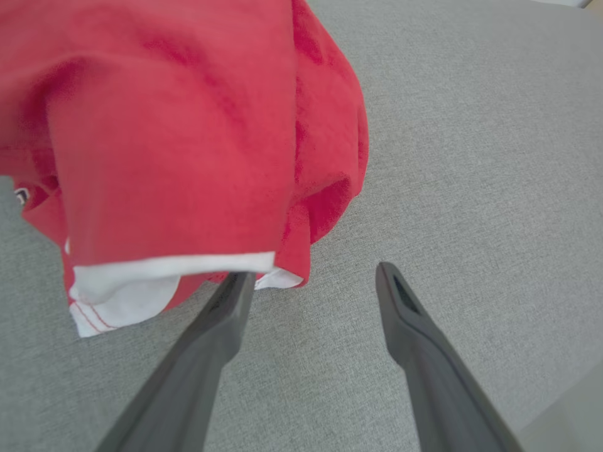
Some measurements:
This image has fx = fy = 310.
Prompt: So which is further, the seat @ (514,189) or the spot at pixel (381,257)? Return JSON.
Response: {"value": "seat @ (514,189)"}

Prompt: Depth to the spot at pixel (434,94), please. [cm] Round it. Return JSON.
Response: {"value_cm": 26}

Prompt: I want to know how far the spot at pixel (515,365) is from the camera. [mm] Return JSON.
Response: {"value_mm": 184}

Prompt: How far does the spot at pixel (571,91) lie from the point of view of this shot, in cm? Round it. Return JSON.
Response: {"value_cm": 31}

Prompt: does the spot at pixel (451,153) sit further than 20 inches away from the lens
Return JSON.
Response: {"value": false}

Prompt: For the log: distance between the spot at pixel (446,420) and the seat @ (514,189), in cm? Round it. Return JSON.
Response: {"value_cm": 24}

